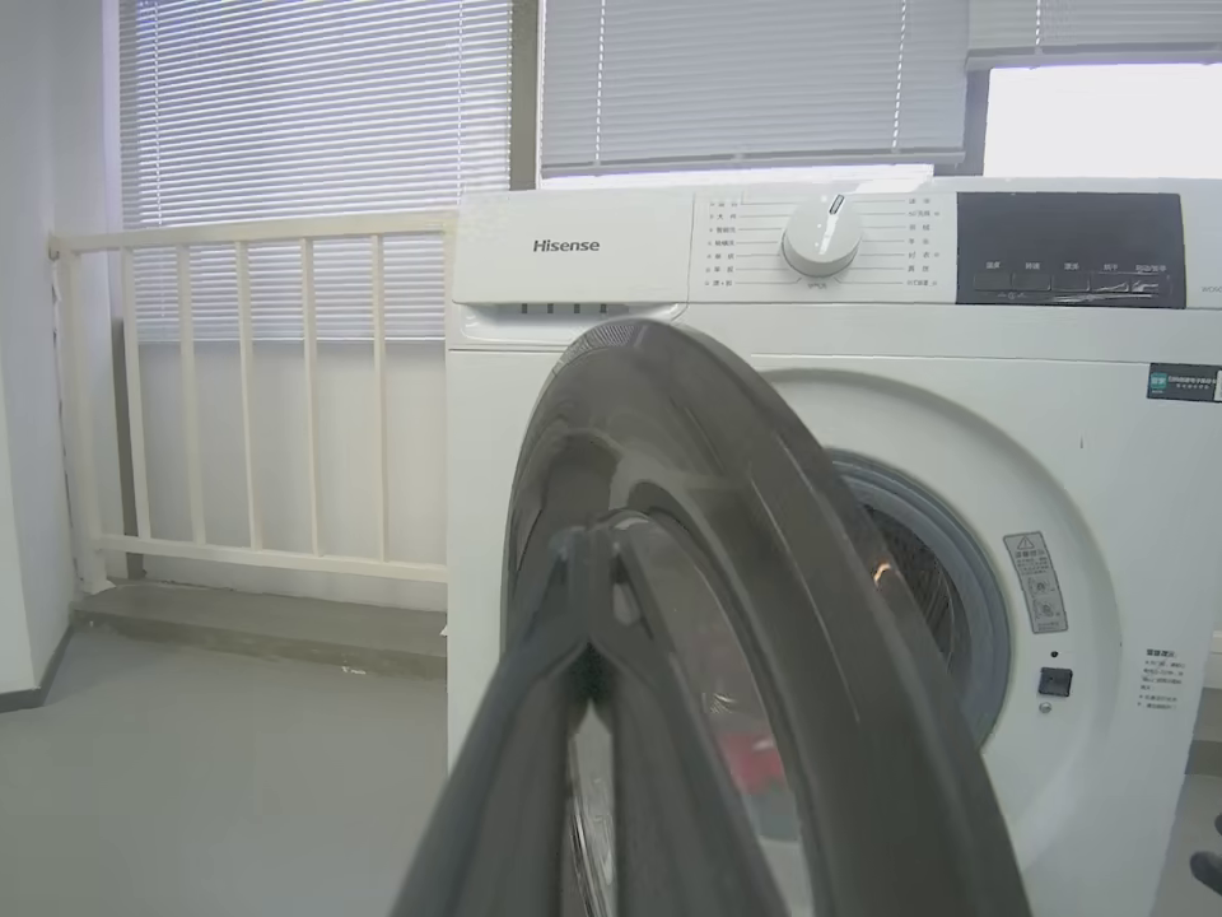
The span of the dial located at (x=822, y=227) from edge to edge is 5.7 centimetres.
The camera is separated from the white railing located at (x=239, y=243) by 149.4 centimetres.
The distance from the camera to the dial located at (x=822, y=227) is 45.0 centimetres.
